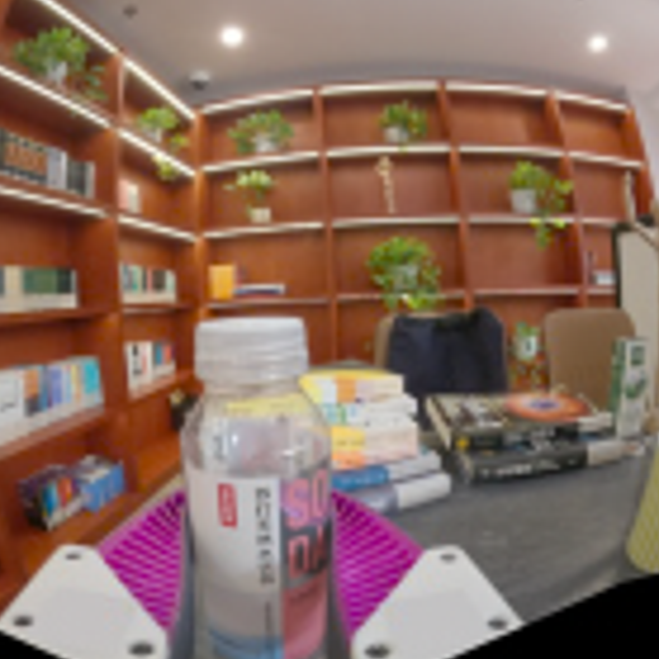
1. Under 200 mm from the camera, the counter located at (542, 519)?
Nope
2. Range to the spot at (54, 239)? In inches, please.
61.6 in
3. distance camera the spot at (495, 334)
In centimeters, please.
102.4 cm
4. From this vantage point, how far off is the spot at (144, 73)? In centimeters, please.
181.7 cm
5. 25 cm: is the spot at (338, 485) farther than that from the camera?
Yep
